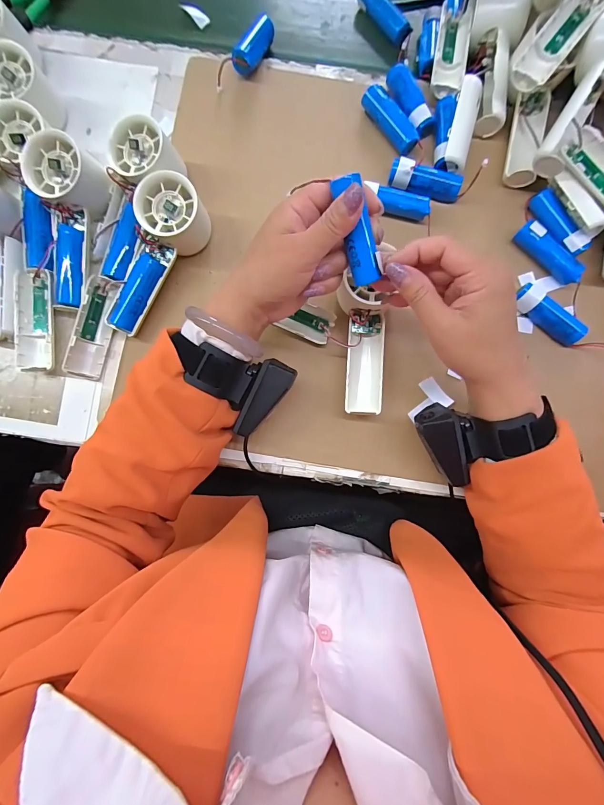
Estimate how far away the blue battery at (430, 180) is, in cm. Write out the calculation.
Edge pixels: (390, 169), (459, 192)
Physical size ≈ 7.4 cm
Apparent size = sqrt((459 - 390)^2 + (192 - 169)^2) = 73 px
Focal length ≈ 350 px
Depth = focal length * physical size / apparent size = 350 * 7.4 / 73 = 35.5 cm
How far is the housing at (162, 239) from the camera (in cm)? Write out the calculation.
Edge pixels: (168, 171), (133, 336)
Physical size ≈ 16.2 cm
Apparent size = sqrt((168 - 133)^2 + (336 - 171)^2) = 169 px
Depth = focal length * physical size / apparent size = 350 * 16.2 / 169 = 33.6 cm
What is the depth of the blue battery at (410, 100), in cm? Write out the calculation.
Edge pixels: (392, 67), (430, 133)
Physical size ≈ 8.0 cm
Apparent size = sqrt((430 - 392)^2 + (133 - 67)^2) = 76 px
Depth = focal length * physical size / apparent size = 350 * 8.0 / 76 = 36.8 cm
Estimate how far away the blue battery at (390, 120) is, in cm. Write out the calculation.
Edge pixels: (366, 90), (413, 148)
Physical size ≈ 8.0 cm
Apparent size = sqrt((413 - 366)^2 + (148 - 90)^2) = 75 px
Depth = focal length * physical size / apparent size = 350 * 8.0 / 75 = 37.3 cm
